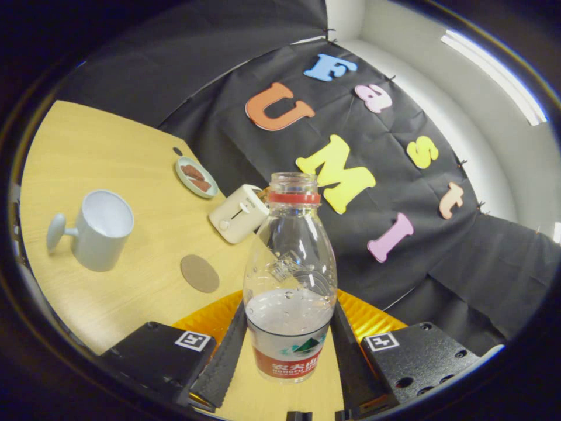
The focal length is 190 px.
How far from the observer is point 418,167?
0.872 metres

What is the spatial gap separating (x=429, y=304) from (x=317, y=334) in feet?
3.546

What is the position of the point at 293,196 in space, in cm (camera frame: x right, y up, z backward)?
(0.7, 0.9, -10.0)

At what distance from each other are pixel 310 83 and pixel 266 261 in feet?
3.846

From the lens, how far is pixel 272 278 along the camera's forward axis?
9.8cm

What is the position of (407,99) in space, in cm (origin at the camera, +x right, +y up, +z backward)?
(83.4, 88.0, -85.6)

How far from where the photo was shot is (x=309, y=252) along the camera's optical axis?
0.328 ft

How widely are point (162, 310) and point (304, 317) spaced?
0.250 metres

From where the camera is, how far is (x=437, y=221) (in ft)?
2.835

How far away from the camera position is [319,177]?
34.35 inches

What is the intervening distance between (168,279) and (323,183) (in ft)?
2.536

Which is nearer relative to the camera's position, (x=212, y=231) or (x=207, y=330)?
(x=207, y=330)

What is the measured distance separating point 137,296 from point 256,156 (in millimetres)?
807

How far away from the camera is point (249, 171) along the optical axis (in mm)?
869

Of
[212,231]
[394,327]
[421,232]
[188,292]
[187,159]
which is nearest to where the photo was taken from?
[394,327]

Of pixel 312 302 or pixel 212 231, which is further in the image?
pixel 212 231

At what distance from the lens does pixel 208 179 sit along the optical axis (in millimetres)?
741

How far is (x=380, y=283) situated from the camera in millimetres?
880

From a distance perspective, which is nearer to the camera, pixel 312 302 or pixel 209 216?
pixel 312 302

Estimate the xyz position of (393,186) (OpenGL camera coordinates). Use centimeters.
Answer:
(59.2, 15.3, -87.8)

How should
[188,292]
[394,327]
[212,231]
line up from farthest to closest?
[212,231] → [188,292] → [394,327]

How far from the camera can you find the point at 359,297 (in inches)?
34.93

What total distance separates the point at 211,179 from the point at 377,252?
88.9 cm
